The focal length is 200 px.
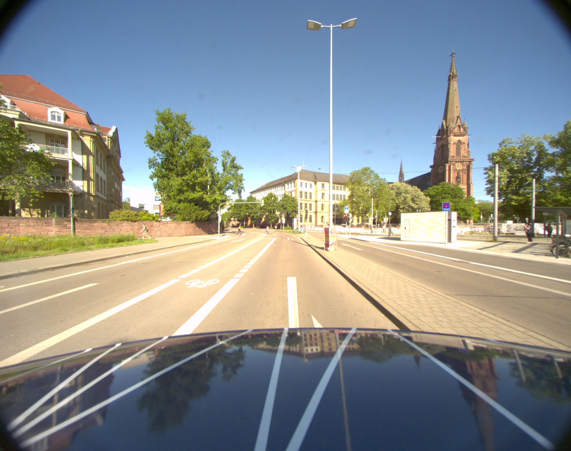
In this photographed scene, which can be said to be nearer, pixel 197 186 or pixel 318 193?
pixel 197 186

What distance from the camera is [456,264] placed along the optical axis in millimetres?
8959

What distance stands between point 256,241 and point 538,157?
2348 inches

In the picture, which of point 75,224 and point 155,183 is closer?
point 75,224

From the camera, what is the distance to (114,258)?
1095cm

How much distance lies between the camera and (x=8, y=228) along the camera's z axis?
1759 cm

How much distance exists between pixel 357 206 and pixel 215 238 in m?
48.4

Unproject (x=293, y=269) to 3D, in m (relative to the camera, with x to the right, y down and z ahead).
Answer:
(0.27, 1.60, 7.62)

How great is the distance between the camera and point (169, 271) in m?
7.92

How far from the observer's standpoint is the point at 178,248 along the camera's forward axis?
16.4 m

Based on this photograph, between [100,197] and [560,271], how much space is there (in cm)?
4865

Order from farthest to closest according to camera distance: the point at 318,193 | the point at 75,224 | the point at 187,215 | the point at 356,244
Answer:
1. the point at 318,193
2. the point at 187,215
3. the point at 75,224
4. the point at 356,244

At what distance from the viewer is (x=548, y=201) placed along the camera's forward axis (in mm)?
35134

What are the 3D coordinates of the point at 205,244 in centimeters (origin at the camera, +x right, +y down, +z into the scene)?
(-776, 163, 1929)

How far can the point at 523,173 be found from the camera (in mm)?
39227

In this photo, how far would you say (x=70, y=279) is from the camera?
7038 millimetres

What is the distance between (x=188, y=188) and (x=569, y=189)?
71084mm

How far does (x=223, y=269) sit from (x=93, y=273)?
5024 mm

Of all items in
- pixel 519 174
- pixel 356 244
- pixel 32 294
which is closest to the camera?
pixel 32 294

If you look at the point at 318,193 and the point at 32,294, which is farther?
the point at 318,193

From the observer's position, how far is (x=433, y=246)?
50.1 feet

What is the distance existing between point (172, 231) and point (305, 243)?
2027 cm

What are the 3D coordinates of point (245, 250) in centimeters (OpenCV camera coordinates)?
(-294, 161, 1422)
